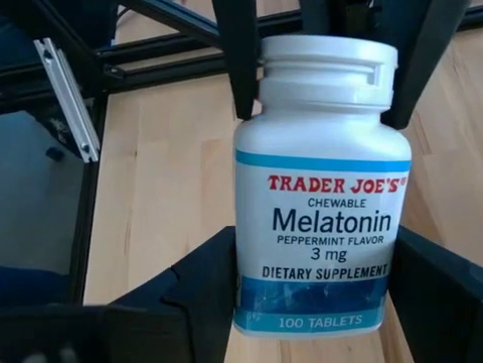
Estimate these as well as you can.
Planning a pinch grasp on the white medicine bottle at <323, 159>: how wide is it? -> 44 mm
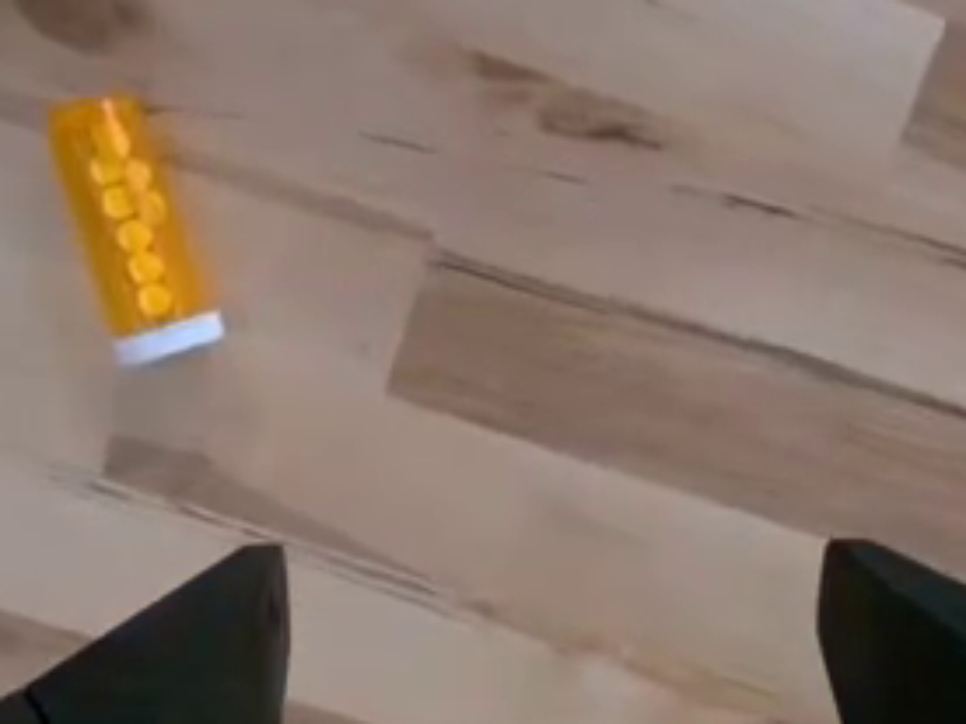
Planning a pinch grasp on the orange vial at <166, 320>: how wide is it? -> 24 mm
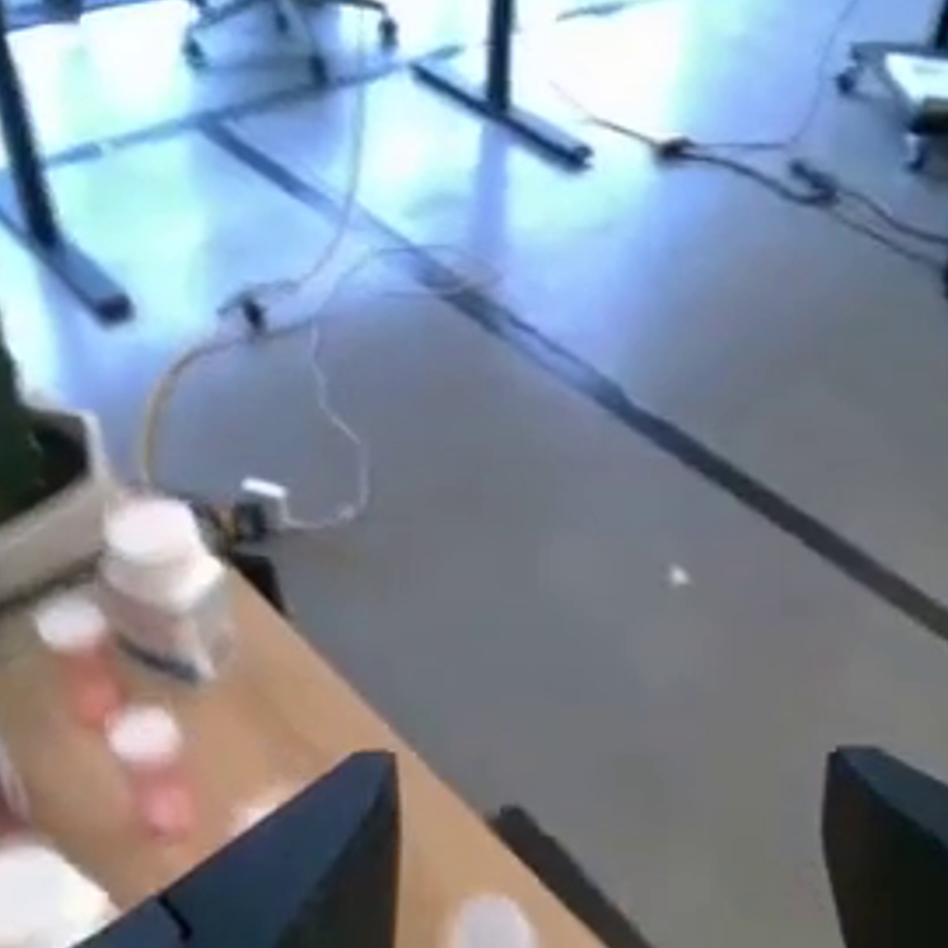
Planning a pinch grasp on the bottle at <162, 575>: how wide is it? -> 54 mm
